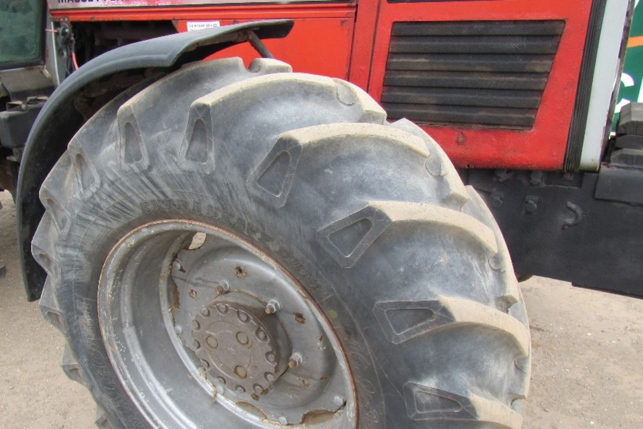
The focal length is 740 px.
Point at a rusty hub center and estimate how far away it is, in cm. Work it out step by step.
Location: (238, 345)
Edges: (200, 310), (274, 381)
Span in the image = √((274 - 200)² + (381 - 310)²) = 103 px
Actual span ≈ 25.5 cm
Distance = focal length × actual span / span in the image = 740 × 25.5 / 103 = 183.2 cm
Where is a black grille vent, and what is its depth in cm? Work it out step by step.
Location: (470, 72)
Edges: (384, 81), (551, 63)
Span in the image = √((551 - 384)² + (81 - 63)²) = 168 px
Actual span ≈ 44.6 cm
Distance = focal length × actual span / span in the image = 740 × 44.6 / 168 = 196.5 cm
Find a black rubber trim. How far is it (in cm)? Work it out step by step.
Location: (70, 119)
Edges: (16, 202), (286, 19)
Span in the image = √((286 - 16)² + (202 - 19)²) = 326 px
Actual span ≈ 79.9 cm
Distance = focal length × actual span / span in the image = 740 × 79.9 / 326 = 181.4 cm
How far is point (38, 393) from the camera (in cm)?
250.4
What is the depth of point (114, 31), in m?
2.55
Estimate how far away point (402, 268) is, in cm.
141.8
